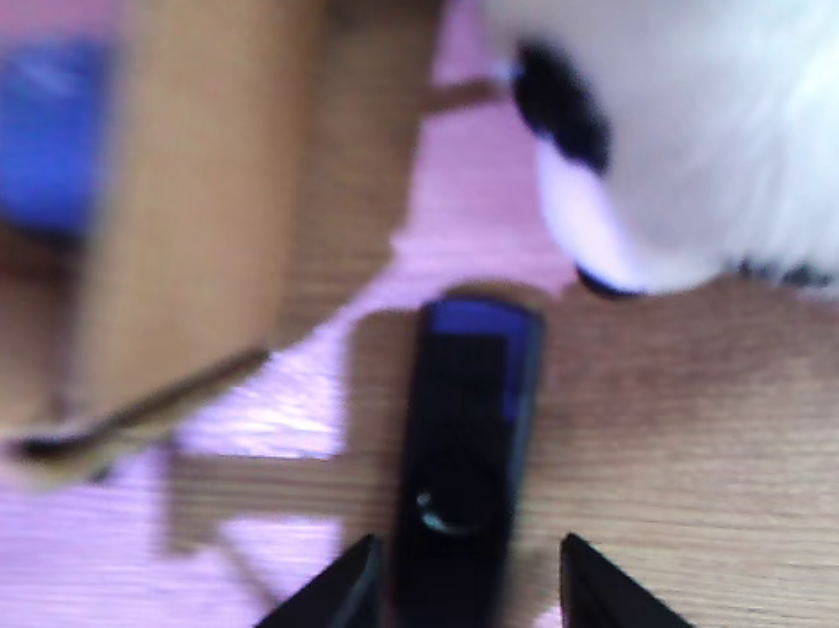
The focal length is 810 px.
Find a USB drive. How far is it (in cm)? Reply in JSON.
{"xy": [461, 495], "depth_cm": 13.1}
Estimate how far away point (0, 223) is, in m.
0.135
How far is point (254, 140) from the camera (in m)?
0.106
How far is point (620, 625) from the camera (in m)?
0.098
